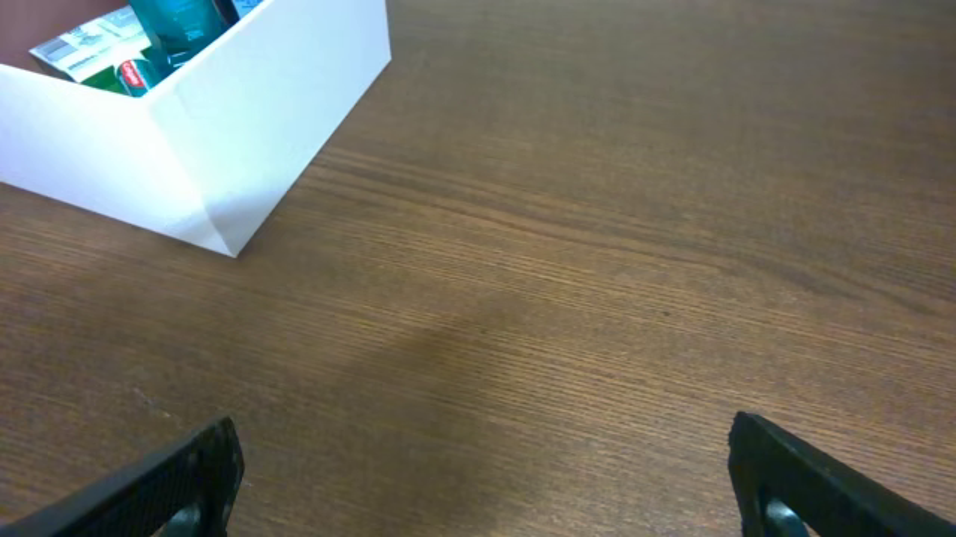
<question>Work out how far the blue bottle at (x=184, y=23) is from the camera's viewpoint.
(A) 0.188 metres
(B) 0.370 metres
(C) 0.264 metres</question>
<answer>(C) 0.264 metres</answer>
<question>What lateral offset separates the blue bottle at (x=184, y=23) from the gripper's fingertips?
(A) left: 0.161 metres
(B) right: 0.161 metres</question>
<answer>(A) left: 0.161 metres</answer>
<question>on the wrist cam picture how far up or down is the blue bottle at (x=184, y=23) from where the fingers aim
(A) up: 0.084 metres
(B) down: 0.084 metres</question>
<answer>(A) up: 0.084 metres</answer>
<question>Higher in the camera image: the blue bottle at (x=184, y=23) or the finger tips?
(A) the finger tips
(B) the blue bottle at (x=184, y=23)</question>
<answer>(B) the blue bottle at (x=184, y=23)</answer>
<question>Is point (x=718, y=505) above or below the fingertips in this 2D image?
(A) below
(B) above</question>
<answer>(A) below</answer>
